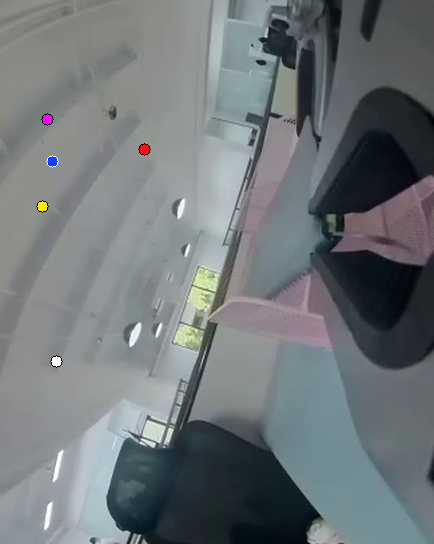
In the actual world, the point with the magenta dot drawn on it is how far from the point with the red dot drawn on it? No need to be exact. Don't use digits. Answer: Two hundred sixty-nine centimetres
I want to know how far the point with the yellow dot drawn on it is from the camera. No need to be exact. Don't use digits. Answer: Two hundred nineteen centimetres
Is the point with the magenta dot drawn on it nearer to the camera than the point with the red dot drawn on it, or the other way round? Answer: The point with the magenta dot drawn on it
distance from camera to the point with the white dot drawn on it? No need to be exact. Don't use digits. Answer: Three hundred seventeen centimetres
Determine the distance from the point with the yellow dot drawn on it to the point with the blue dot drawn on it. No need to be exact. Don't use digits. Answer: Sixty-seven centimetres
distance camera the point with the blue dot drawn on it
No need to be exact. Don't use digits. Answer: Two hundred three centimetres
